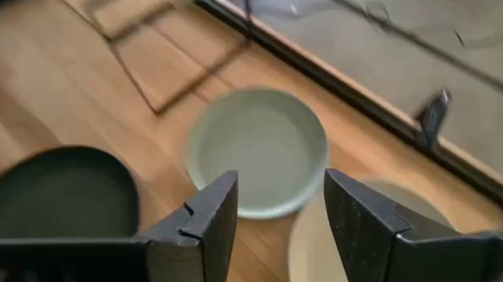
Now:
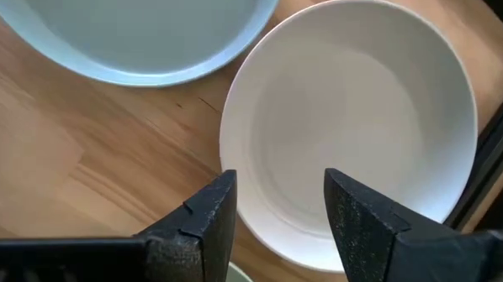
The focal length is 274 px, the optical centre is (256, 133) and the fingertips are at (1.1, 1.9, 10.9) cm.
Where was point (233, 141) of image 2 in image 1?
[297, 261]
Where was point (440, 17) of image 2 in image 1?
[430, 190]
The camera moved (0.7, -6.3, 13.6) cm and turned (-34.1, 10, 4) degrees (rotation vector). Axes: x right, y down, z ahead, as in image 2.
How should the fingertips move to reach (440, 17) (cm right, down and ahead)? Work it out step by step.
Same point in image 1: (430, 190)
Lens distortion: small
Without the rotation = (430, 190) rotated by (34.1, -10, -4) degrees = (375, 12)
Disparity in x = 375 − 440 = -65 px
Pixels from centre = 375 − 256 = 119 px
Depth = (focal length × move right − pixels from centre × move ahead) / disparity = (274 × 0.7 − 119 × 13.6) / (-65) = (191.8 − 1618.4) / (-65) = -1426.6 / (-65) = 21.9 cm
Right of the camera ≈ 14.9 cm
Down from the camera ≈ -9.5 cm
From the fingertips = (right, down, depth) − fingertips = (14.9, -9.5, 21.9) − (1.1, 1.9, 10.9) = (13.8, -11.4, 11.0) cm
Between the fingers? no
